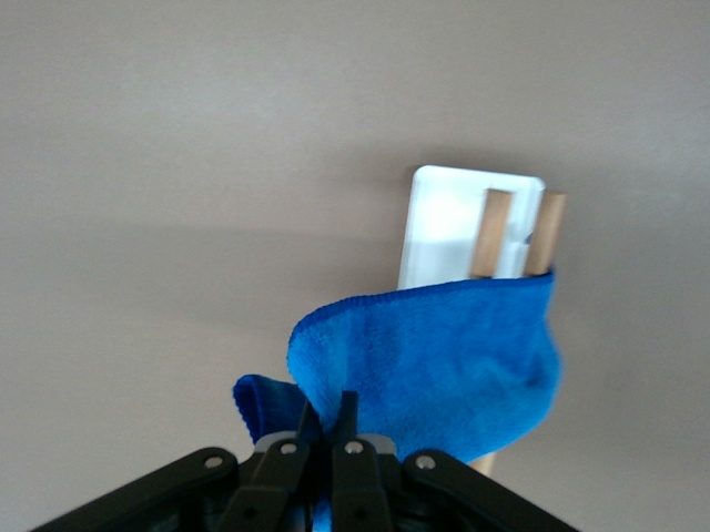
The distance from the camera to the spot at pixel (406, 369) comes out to 18 centimetres.
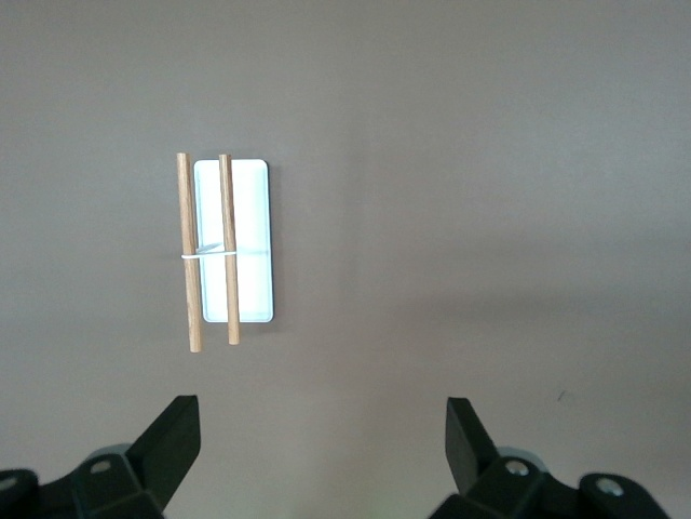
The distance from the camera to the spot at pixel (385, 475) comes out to 67 centimetres.
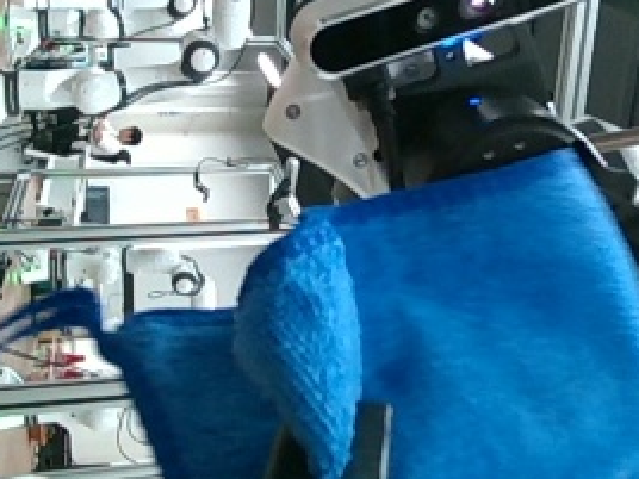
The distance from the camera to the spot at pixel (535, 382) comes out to 18 centimetres.
